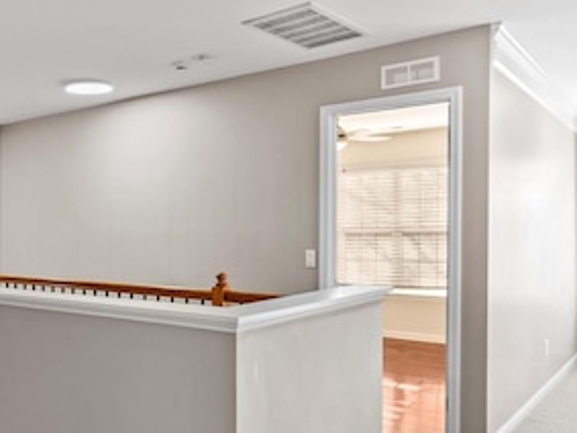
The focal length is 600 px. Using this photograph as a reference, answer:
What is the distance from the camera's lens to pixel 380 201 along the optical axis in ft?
25.5

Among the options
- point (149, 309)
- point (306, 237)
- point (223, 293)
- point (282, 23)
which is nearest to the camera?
point (149, 309)

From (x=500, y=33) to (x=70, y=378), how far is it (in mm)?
3065

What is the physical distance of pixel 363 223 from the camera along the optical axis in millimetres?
7866

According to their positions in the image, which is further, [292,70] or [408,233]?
[408,233]

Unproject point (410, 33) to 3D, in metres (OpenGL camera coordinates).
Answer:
(0.67, 1.06, -3.77)

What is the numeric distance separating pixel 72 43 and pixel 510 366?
11.3ft

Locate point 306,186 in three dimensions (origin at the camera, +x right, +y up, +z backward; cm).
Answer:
(9, 20, -427)

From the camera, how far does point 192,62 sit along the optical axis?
13.7 feet

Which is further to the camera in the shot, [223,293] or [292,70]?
[292,70]

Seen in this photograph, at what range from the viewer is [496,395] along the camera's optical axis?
3794 mm

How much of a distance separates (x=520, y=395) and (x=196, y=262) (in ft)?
8.13

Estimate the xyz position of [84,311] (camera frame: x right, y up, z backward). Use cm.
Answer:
(-75, -35, -206)

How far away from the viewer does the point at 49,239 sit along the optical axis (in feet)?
18.4

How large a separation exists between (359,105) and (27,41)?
2.14m

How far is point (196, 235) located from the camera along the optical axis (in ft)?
15.7

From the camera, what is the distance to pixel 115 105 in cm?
527

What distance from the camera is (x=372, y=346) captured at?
268cm

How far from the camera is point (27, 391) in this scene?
221 centimetres

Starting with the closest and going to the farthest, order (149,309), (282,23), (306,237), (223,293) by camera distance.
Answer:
(149,309) < (223,293) < (282,23) < (306,237)

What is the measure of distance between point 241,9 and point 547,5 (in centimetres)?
156

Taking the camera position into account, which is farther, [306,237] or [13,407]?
[306,237]

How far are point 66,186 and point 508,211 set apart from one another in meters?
3.79
